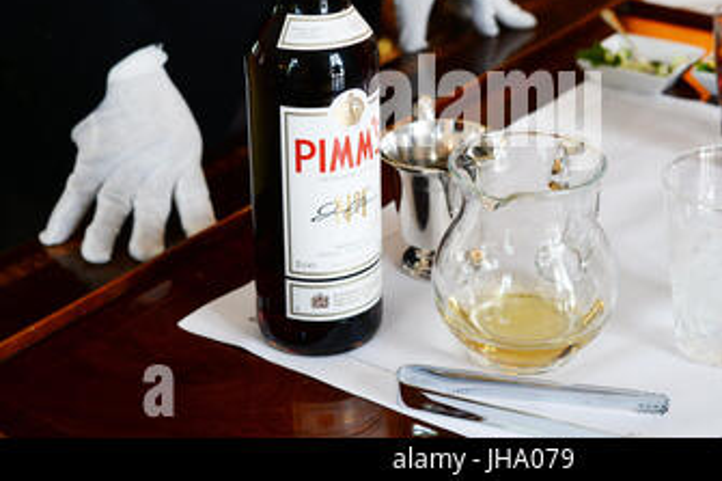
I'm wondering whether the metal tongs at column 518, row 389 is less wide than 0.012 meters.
nope
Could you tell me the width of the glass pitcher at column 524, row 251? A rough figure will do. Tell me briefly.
0.09 meters or so.
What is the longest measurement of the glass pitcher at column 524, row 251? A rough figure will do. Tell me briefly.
0.13 meters.
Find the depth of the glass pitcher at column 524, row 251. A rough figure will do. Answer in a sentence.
The depth is 0.99 meters.
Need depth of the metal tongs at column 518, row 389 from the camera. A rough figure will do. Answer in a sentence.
It's 0.96 meters away.
